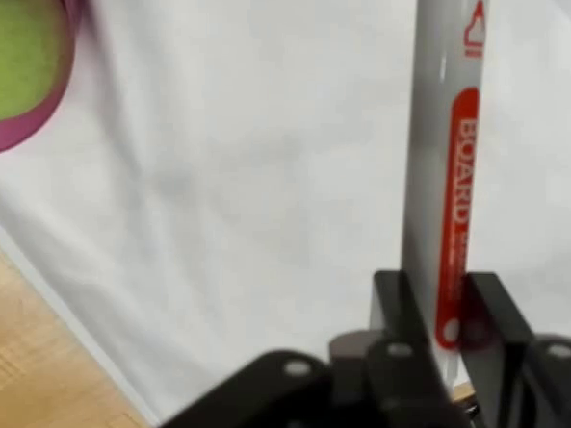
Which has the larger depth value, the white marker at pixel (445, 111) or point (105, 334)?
point (105, 334)
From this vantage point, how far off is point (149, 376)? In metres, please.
0.394 m
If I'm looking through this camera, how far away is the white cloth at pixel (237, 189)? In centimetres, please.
33.6 cm
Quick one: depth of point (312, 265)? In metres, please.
0.353 m
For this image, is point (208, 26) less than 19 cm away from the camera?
no
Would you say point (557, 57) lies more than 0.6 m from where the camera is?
no
